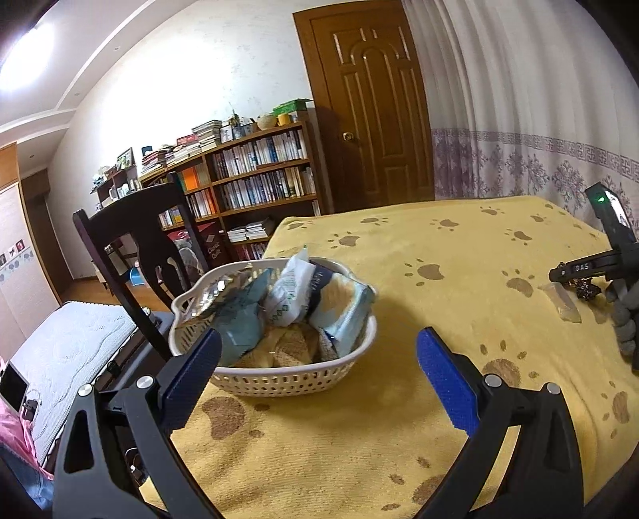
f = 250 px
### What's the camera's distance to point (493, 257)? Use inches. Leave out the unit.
12.9

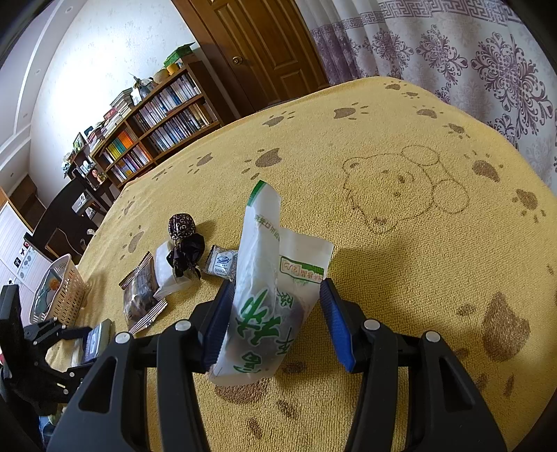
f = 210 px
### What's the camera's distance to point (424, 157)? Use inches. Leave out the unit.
6.3

